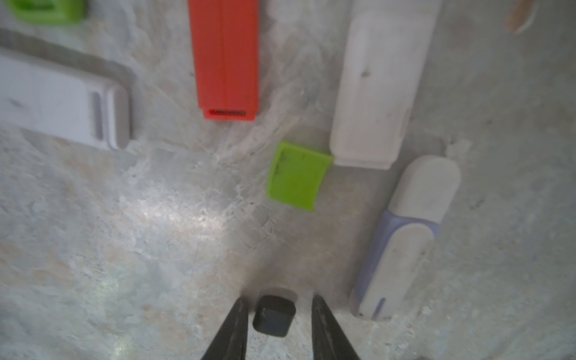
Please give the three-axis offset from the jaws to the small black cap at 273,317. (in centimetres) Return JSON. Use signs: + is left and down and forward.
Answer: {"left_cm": 0.3, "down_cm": 0.0, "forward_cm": -0.5}
